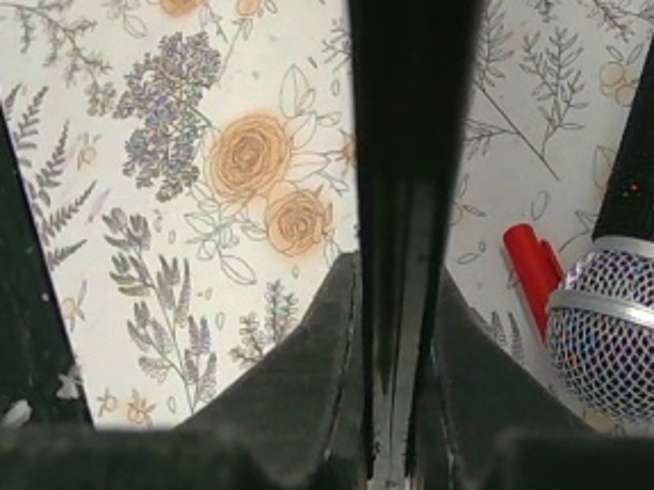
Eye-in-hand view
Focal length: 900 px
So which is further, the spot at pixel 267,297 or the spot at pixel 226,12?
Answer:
The spot at pixel 226,12.
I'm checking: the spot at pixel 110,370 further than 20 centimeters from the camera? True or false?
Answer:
True.
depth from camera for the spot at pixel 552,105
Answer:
Roughly 31.7 centimeters.
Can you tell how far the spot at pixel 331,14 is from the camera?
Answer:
Roughly 38.1 centimeters.
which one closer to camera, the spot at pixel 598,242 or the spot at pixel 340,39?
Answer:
The spot at pixel 598,242.
